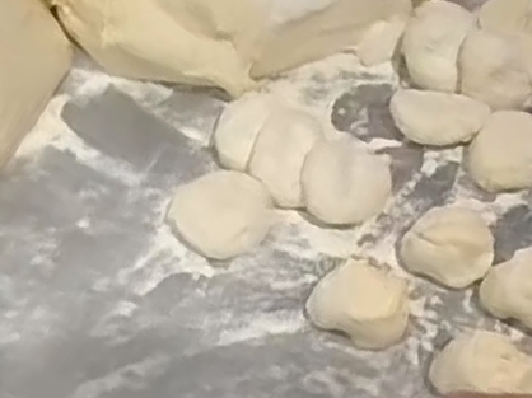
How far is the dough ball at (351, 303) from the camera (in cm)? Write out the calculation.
Endpoints: (314, 286), (407, 329)
Physical size ≈ 6.5 cm
Apparent size = √((407 - 314)² + (329 - 286)²) = 102 px
Focal length ≈ 840 px
Depth = focal length × physical size / apparent size = 840 × 6.5 / 102 = 53.5 cm
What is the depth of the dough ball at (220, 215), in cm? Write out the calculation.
Endpoints: (166, 215), (273, 215)
Physical size ≈ 7.3 cm
Apparent size = 273 - 166 = 107 px
Depth = focal length × physical size / apparent size = 840 × 7.3 / 107 = 57.3 cm
